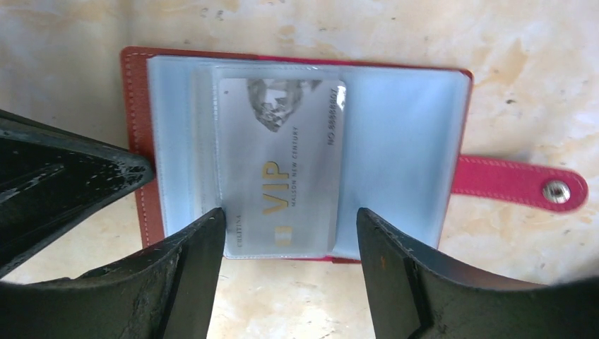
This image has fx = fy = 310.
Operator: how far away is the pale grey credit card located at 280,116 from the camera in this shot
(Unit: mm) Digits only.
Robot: 133
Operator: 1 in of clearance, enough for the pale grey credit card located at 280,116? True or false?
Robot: false
